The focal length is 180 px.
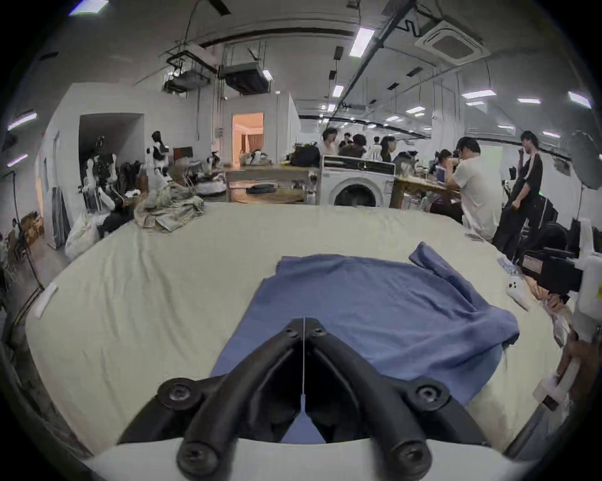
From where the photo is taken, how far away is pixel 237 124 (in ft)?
17.118

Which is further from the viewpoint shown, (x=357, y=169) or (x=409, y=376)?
(x=357, y=169)

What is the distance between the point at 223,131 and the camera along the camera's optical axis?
16.721ft

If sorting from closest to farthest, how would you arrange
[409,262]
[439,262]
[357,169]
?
[439,262]
[409,262]
[357,169]

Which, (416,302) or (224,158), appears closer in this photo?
(416,302)

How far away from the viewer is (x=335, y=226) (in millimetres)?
678

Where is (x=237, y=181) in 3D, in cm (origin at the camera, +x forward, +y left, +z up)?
(149.9, 58.1, 54.0)

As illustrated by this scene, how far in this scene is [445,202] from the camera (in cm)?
118.5

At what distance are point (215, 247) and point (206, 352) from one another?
33.6cm

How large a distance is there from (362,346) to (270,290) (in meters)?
0.201

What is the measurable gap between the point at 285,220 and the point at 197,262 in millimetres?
394

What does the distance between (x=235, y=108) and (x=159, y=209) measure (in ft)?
20.588

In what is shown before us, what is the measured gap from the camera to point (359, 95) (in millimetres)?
5949

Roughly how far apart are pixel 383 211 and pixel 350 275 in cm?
67.5

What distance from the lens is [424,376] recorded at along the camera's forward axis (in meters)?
0.156

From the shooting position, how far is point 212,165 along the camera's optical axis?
10.207 ft

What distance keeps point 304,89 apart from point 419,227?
788.6 cm

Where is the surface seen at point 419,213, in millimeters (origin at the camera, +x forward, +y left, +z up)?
(969, -748, 179)

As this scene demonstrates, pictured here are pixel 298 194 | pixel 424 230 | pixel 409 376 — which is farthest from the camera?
pixel 298 194

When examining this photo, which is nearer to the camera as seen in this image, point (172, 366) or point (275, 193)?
point (172, 366)

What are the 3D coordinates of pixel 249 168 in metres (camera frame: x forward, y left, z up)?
(1.400, 0.443, 0.621)

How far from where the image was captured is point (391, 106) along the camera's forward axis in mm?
5936

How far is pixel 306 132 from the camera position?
6905mm
